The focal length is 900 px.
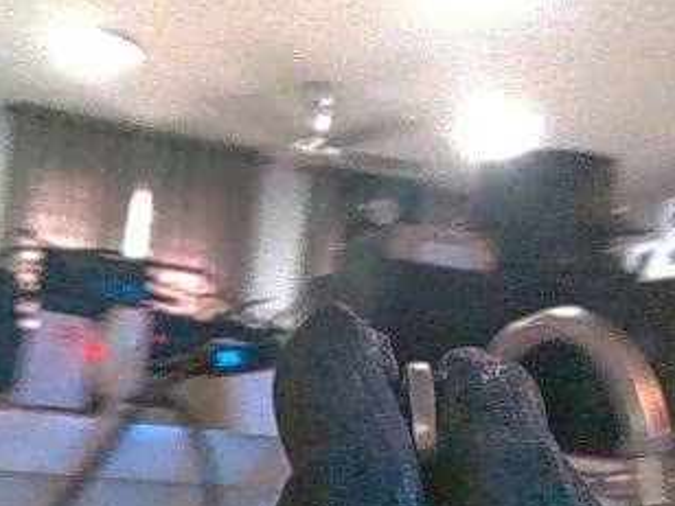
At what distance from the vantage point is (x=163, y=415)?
1.783ft

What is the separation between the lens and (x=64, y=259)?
598 millimetres

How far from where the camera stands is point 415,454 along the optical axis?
0.256 feet

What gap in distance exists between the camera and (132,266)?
606mm

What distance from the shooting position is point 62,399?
1.869 feet

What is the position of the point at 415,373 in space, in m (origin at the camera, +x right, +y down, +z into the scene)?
(0.008, 0.013, 0.094)

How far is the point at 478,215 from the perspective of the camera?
0.89 m

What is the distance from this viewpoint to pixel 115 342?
1.822ft

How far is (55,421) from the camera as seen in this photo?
0.52m

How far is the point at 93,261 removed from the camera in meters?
0.60

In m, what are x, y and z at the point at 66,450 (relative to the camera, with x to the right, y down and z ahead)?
(-0.160, 0.117, 0.514)

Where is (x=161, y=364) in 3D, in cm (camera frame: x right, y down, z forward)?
(-11.3, 7.3, 56.6)
